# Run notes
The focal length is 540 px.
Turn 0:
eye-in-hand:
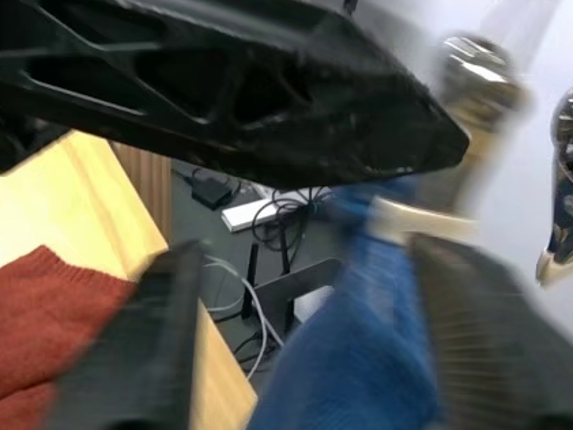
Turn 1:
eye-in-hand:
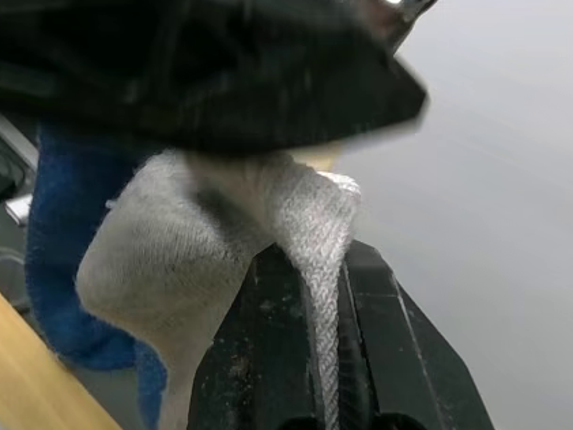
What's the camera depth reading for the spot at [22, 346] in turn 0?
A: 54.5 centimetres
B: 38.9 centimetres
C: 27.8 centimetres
C
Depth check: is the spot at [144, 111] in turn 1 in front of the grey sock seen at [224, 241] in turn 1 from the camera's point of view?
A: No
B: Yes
B
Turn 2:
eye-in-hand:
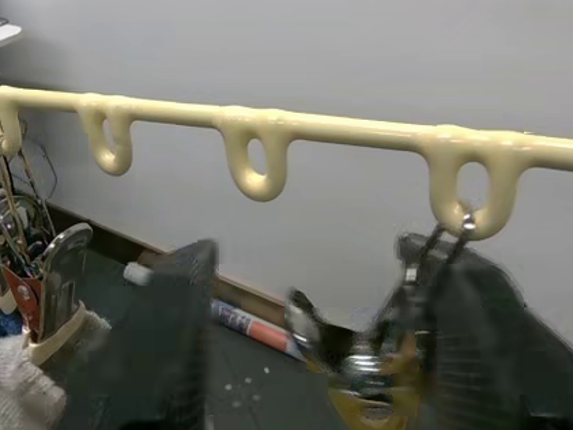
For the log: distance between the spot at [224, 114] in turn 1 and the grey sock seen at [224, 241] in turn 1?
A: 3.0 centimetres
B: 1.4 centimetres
A
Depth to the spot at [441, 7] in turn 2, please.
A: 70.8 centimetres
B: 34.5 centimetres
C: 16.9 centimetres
A
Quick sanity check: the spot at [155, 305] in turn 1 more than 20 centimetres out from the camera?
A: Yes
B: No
B
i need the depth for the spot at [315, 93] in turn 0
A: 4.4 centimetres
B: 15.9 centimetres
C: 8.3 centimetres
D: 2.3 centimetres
C
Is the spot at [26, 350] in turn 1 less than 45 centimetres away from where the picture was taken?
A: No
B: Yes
B
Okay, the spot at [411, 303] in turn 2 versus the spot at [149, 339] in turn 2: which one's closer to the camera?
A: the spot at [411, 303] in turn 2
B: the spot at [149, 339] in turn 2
B
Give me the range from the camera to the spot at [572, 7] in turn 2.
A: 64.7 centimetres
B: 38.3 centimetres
A
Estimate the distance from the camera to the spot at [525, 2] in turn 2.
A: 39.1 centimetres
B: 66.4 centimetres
B
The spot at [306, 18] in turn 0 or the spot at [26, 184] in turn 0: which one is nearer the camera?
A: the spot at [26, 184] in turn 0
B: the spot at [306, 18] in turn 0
B
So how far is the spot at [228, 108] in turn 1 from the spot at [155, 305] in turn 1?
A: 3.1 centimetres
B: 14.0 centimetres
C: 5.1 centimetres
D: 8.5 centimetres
C
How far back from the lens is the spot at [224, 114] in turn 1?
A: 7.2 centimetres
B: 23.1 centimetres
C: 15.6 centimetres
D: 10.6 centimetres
A
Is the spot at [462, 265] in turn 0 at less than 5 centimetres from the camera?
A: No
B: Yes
A
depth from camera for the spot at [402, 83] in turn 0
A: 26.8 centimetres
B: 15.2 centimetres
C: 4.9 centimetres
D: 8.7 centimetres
D
